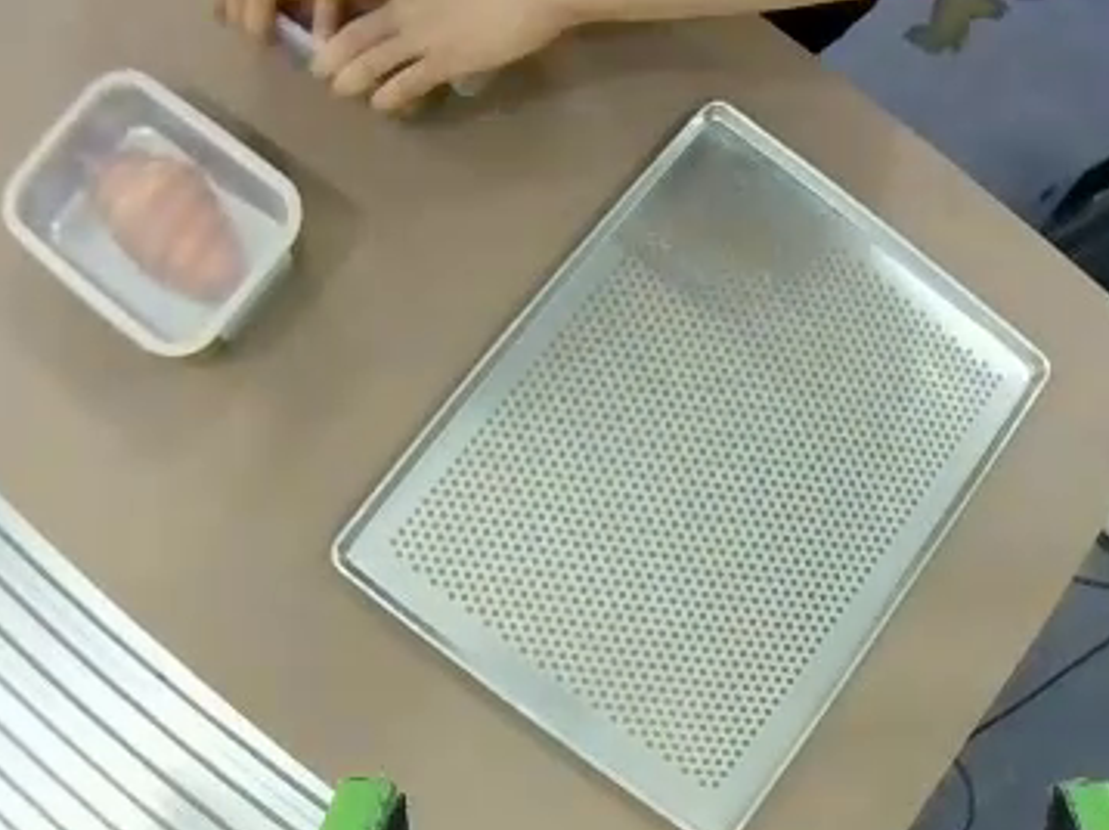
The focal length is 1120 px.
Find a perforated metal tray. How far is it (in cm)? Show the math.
Location: (695, 453)
Endpoints: (519, 710), (893, 232)
Size in the image = sqrt((893 - 519)**2 + (710 - 232)**2) = 607 px
Physical size ~ 40.7 cm
Distance from the camera = focal length * physical size / size in the image = 1120 * 40.7 / 607 = 75.1 cm
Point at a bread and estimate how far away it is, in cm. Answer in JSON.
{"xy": [159, 209], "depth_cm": 64.7}
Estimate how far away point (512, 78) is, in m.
0.729
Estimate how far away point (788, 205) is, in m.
0.752
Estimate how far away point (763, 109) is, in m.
0.760
